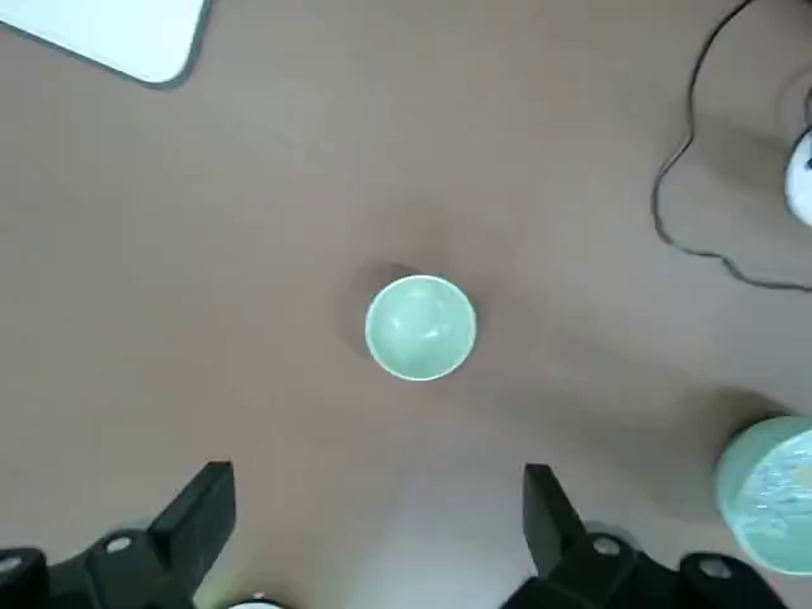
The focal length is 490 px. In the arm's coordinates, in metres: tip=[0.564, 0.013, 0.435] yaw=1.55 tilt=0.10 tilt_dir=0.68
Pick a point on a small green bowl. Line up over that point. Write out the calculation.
Small green bowl: at (420, 329)
Going straight down, the gripper lands at: (382, 278)
Offset right in the image ~ 0.044 m
Offset up in the image ~ -0.059 m
Image right, in the arm's axes = (cos(yaw), sin(yaw)) = (cos(1.55), sin(1.55)) = (0.021, 1.000)
Image up, in the arm's axes = (-sin(yaw), cos(yaw)) = (-1.000, 0.021)
Move = offset right * image right + offset up * image up = 0.044 * (0.021, 1.000) + (-0.059) * (-1.000, 0.021) = (0.060, 0.043) m
Goal = tip + move = (0.564, 0.013) + (0.060, 0.043) = (0.624, 0.056) m
Distance to move = sqrt(0.060**2 + 0.043**2) = 0.074 m
Lined up before moving (within 0.02 m)? 0.074 >= 0.02, so no
